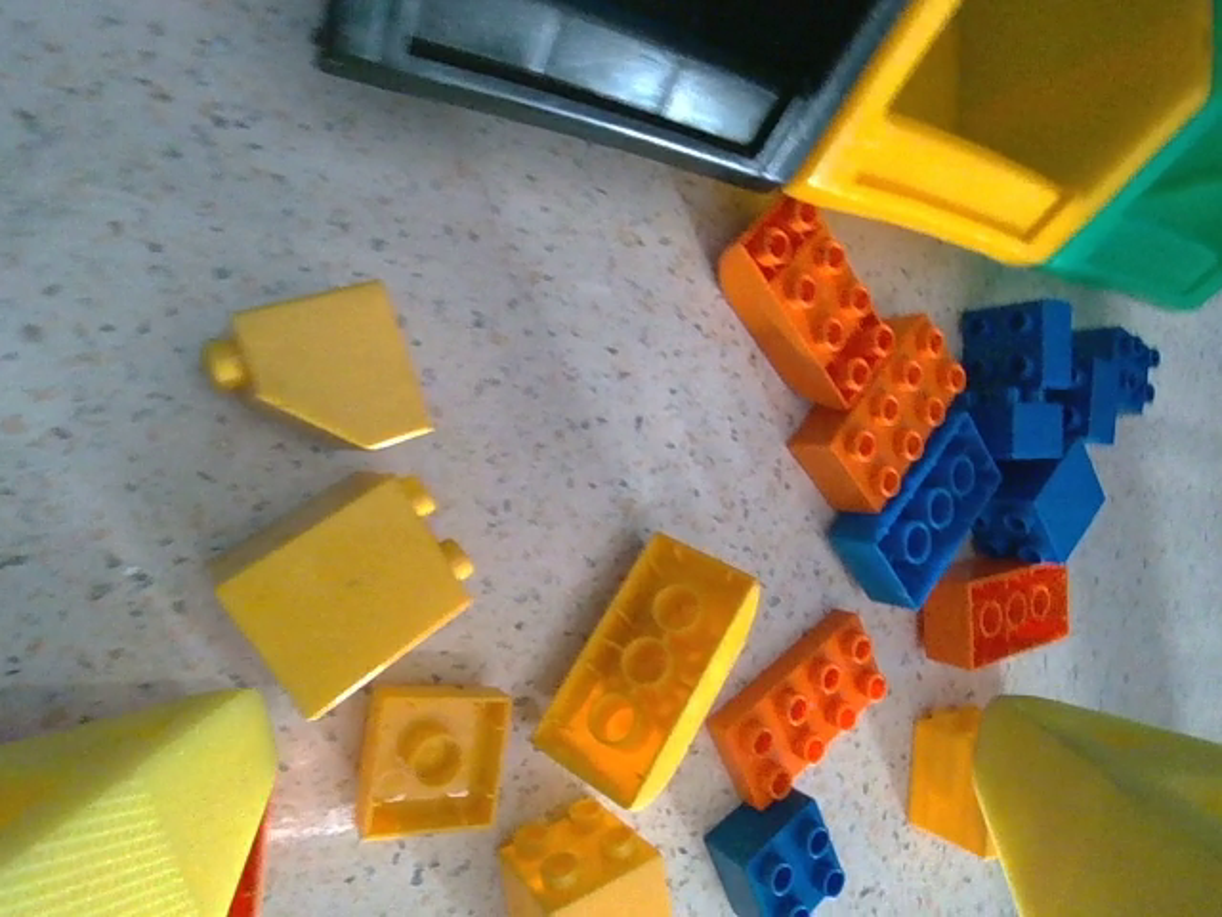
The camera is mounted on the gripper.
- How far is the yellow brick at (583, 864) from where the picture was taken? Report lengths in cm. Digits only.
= 18.1
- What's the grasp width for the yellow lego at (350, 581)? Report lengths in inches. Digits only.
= 1.5
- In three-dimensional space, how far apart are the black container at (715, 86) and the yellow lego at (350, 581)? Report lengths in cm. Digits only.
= 13.9
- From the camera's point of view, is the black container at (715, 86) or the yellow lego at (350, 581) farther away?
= black container
